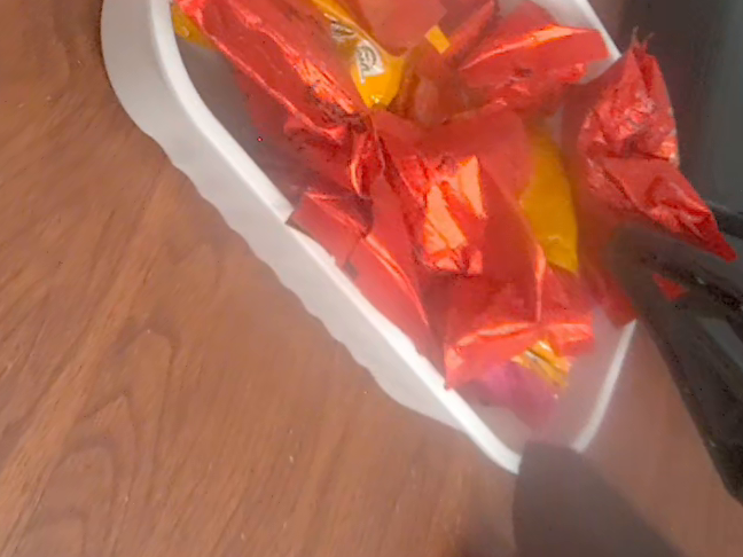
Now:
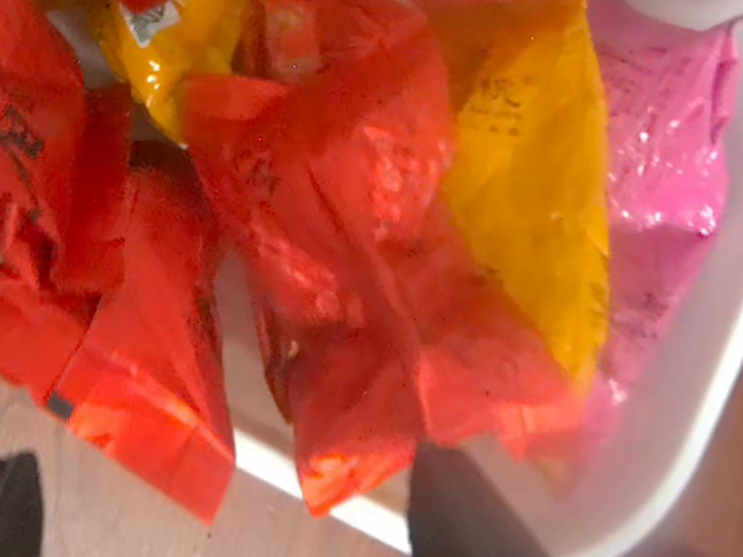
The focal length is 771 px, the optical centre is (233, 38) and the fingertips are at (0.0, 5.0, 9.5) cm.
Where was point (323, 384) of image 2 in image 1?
[453, 302]
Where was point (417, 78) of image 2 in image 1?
[514, 135]
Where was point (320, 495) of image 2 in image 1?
[454, 363]
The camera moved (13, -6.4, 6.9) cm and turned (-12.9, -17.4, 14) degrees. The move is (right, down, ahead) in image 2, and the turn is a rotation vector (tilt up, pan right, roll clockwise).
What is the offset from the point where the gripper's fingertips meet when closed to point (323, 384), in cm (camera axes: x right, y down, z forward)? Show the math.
Match in image 1: (453, 302)
Lens distortion: small
Without the rotation = (453, 302) rotated by (12.9, 17.4, -14) degrees = (766, 48)
Parallax in x = 766 − 323 = 443 px
Pixels from centre = 766 − 233 = 533 px
Depth = (focal length × move right − pixels from centre × move ahead) / parallax = (771 × 13 − 533 × 6.9) / 443 = (10023 − 3677.7) / 443 = 6345.3 / 443 = 14.3 cm
Right of the camera ≈ 1.7 cm
Down from the camera ≈ 6.0 cm
From the fingertips = (right, down, depth) − fingertips = (1.7, 6.0, 14.3) − (0.0, 5.0, 9.5) = (1.7, 1.0, 4.8) cm
Would closing now pinch that exact spot? no
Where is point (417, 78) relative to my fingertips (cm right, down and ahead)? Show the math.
Match in image 1: (514, 135)
Lens distortion: small
Without the rotation = (514, 135) rotated by (12.9, 17.4, -14) degrees = (821, -155)
Parallax in x = 821 − 417 = 404 px
Pixels from centre = 821 − 233 = 588 px
Depth = (focal length × move right − pixels from centre × move ahead) / parallax = (771 × 13 − 588 × 6.9) / 404 = (10023 − 4057.2) / 404 = 5965.8 / 404 = 14.8 cm
Right of the camera = (x − centre x) × depth / focal length = (417 − 233) × 14.8 / 771 = 3.5 cm
Down from the camera = (y − centre y) × depth / focal length = (78 − 38) × 14.8 / 771 = 0.8 cm
From the fingertips = (right, down, depth) − fingertips = (3.5, 0.8, 14.8) − (0.0, 5.0, 9.5) = (3.5, -4.2, 5.3) cm
Would closing now pinch that exact spot? no
